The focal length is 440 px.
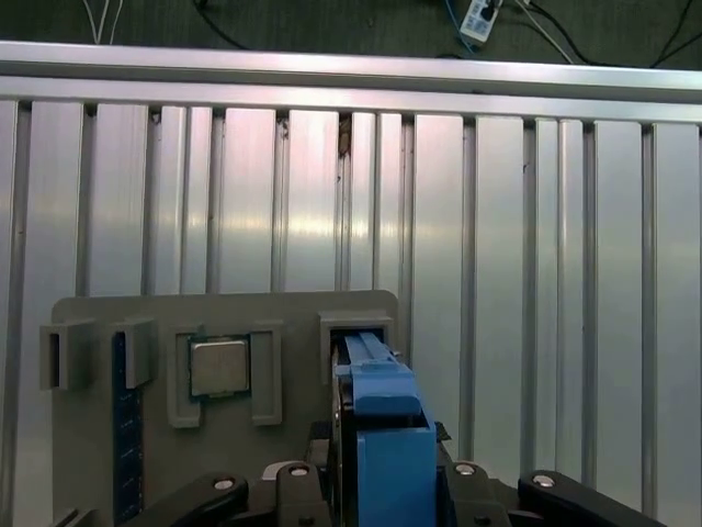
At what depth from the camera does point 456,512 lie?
91 millimetres

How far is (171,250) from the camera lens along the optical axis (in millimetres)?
269

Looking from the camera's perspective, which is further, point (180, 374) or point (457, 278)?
point (457, 278)

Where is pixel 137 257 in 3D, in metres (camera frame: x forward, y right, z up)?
(0.267, -0.130, 0.007)

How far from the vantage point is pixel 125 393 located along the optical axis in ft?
0.783

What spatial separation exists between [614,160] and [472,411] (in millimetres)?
188

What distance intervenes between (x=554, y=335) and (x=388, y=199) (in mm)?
137

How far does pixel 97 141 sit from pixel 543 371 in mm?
316

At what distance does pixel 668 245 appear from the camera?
0.926 ft

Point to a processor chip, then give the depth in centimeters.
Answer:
(221, 366), 25.0 centimeters

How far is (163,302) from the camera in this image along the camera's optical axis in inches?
10.19

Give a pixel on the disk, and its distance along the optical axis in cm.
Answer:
(385, 422), 11.5 cm

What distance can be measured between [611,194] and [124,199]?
1.022ft

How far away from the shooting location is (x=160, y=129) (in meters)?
0.277

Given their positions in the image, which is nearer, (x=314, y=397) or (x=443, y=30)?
(x=314, y=397)

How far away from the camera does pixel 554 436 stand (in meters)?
0.274

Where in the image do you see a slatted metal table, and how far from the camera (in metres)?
(493, 240), 0.278 metres

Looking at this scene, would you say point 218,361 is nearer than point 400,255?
Yes

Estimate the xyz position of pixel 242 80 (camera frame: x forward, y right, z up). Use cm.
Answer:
(27.9, -6.8, 12.1)

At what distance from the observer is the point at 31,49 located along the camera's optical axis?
269mm

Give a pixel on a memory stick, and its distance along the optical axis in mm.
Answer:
[128,438], 242 mm
